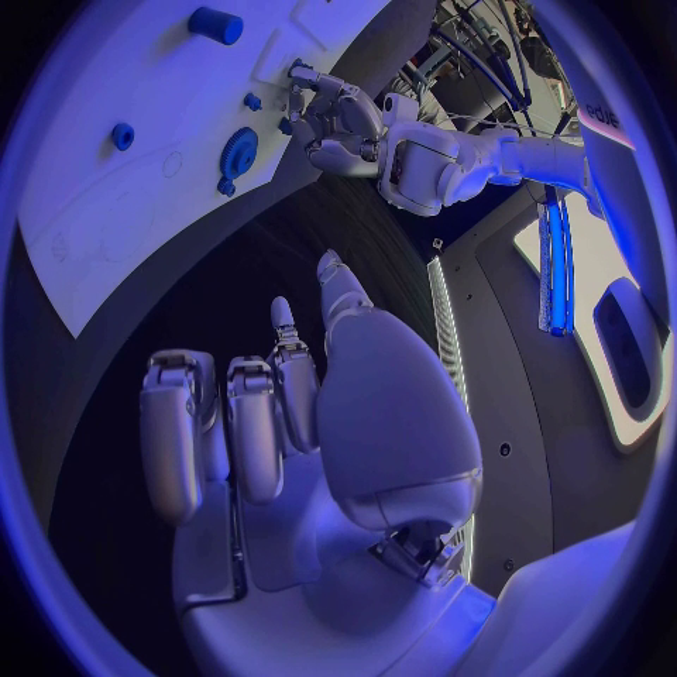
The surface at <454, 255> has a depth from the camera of 223 cm.
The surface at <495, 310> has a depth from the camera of 142 cm.
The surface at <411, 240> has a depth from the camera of 242 cm.
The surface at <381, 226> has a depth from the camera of 183 cm.
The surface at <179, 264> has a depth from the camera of 25 cm.
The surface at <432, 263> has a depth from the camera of 250 cm.
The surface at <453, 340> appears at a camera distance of 172 cm.
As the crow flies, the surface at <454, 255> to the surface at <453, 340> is 116 cm.
